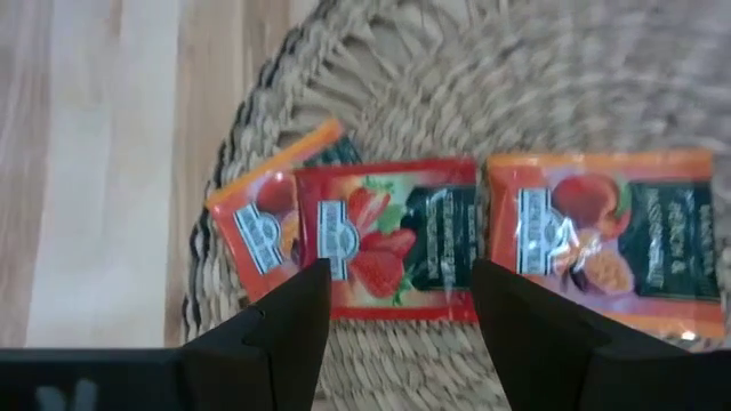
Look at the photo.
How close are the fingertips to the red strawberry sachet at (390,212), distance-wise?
4.4 centimeters

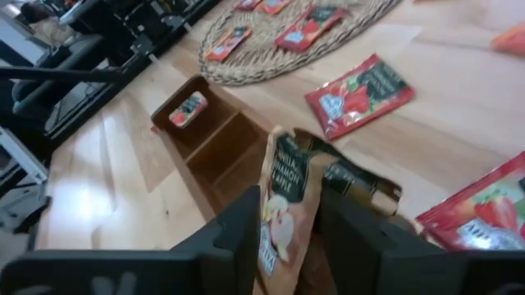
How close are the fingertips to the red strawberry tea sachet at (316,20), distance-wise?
28.0 centimeters

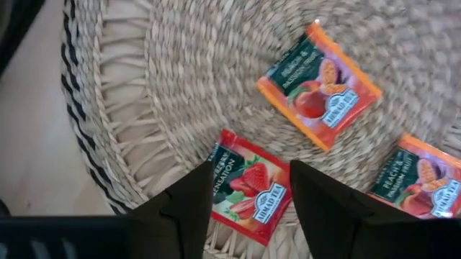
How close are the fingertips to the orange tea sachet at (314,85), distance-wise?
9.3 centimeters

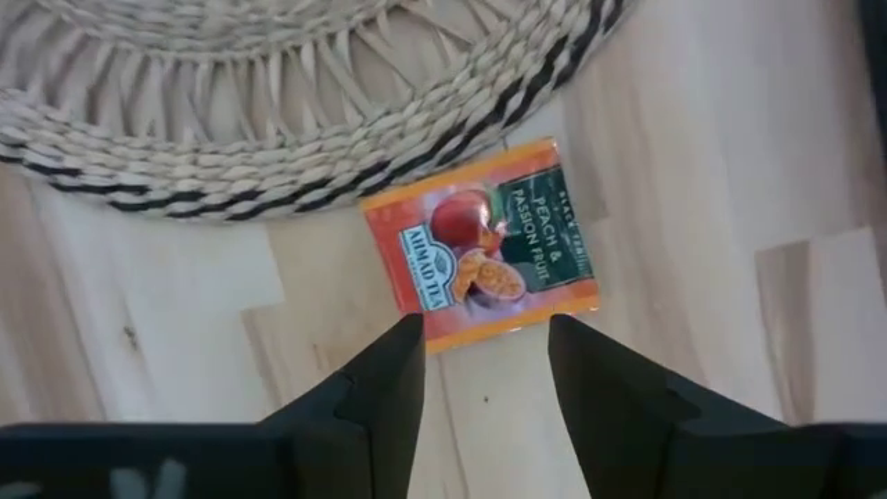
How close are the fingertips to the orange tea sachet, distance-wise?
6.9 centimeters

